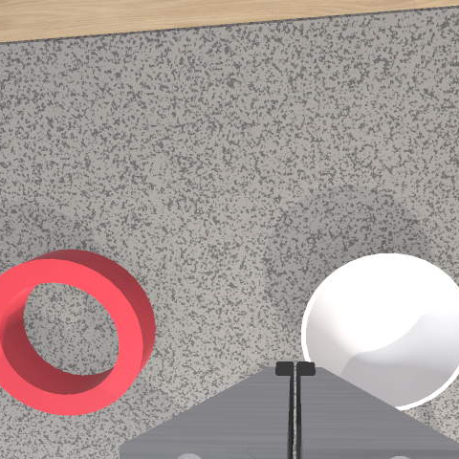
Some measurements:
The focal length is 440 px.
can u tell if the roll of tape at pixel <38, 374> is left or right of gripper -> Left.
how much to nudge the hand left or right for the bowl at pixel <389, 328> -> 62 mm right.
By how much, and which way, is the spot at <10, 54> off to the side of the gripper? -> 173 mm left.
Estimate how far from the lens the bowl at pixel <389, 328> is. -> 290 mm.
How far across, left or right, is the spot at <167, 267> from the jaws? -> 85 mm left.
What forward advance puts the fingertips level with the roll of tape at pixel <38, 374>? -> 156 mm.
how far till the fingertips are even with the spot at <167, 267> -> 166 mm.
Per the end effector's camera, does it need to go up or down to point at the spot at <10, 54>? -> Up.
